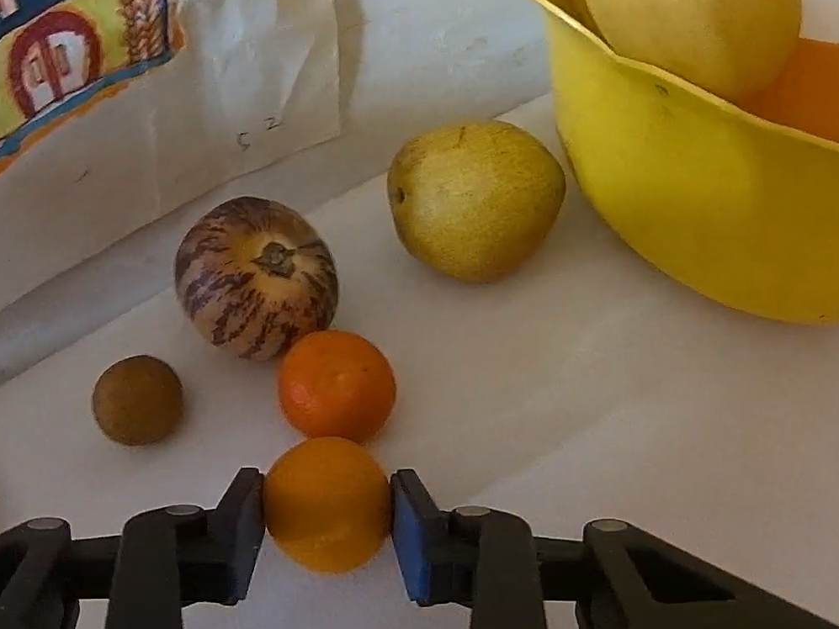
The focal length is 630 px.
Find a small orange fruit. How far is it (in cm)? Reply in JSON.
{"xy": [326, 493], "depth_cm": 13.0}
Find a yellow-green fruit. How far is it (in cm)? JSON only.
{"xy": [476, 193], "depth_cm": 18.8}
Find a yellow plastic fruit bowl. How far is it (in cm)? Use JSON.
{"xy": [780, 224], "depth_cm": 13.6}
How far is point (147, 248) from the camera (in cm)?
21.3
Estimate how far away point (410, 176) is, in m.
0.195
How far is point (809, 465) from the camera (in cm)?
15.3
